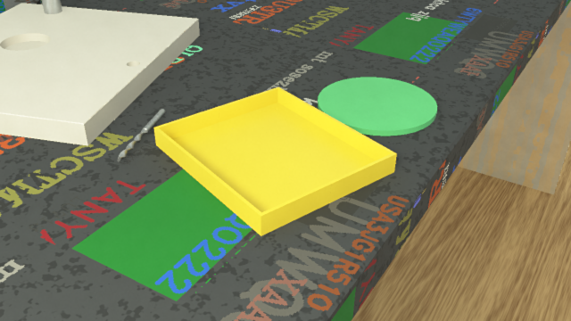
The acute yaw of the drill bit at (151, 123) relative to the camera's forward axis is 14°.
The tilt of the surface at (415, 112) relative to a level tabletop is 0°.
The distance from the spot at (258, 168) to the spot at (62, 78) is 177 millimeters.
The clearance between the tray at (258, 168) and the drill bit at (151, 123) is 11 millimeters.
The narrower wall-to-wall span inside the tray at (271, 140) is 96 millimeters.
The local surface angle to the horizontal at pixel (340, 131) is 89°.
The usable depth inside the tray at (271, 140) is 11 millimeters.
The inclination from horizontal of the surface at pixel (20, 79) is 0°.
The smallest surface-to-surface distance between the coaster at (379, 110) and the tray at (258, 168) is 11 millimeters.
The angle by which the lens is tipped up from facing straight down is 58°.
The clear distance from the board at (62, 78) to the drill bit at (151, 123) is 27 millimeters.
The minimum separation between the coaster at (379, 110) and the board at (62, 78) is 133 millimeters.
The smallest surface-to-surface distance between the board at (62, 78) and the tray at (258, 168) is 42 millimeters.
